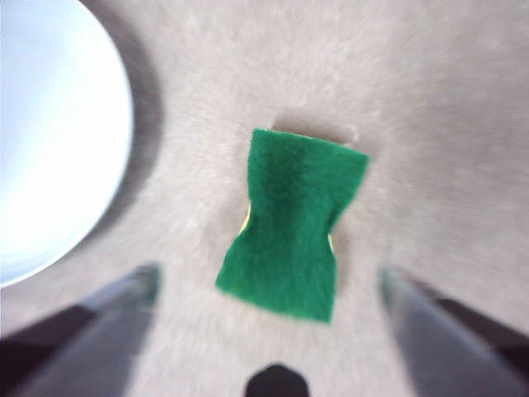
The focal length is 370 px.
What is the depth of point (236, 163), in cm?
24.7
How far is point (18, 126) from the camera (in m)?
0.245
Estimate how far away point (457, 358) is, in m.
0.088
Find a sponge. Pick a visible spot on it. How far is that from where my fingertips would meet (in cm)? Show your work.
Where the fingertips would meet: pixel (270, 269), depth: about 13.4 cm
Sponge: pixel (303, 178), depth: about 20.7 cm
Ahead = object depth - fingertip depth = 20.7 - 13.4 = 7.3 cm
Right of the fingertips: about 1.8 cm
Down from the fingertips: about -3.7 cm
Total distance = sqrt(ahead^2 + right^2 + down^2) = sqrt(7.3^2 + 1.8^2 + (-3.7)^2) = 8.4 cm
